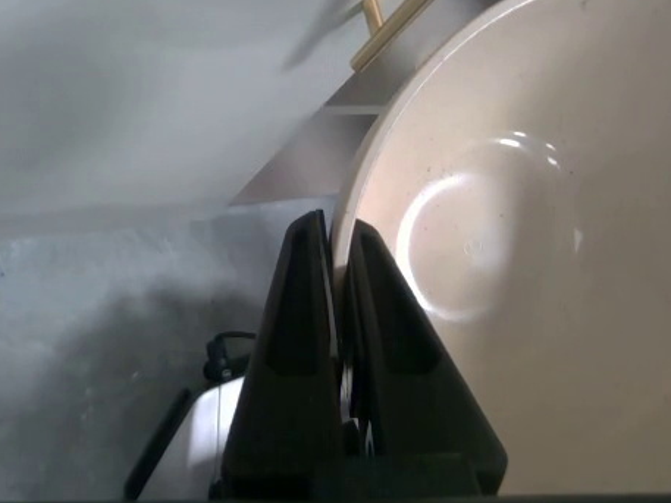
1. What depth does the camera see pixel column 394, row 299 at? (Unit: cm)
9.4 cm
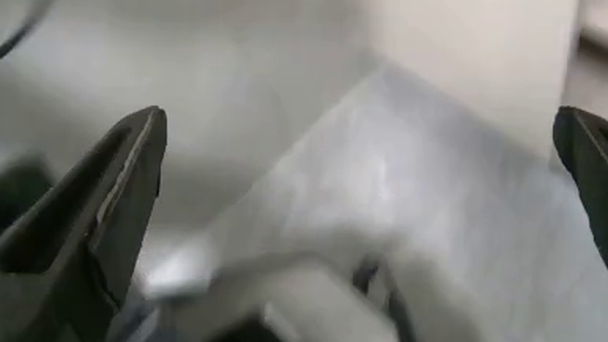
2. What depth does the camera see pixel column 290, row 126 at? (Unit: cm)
100.4 cm
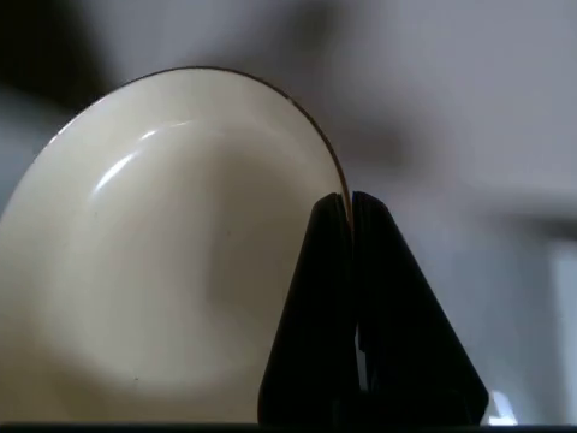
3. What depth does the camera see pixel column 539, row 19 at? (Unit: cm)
22.0 cm
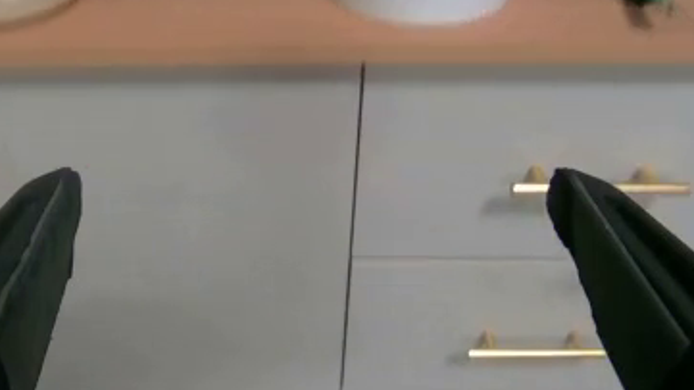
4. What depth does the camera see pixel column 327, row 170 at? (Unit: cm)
51.1 cm
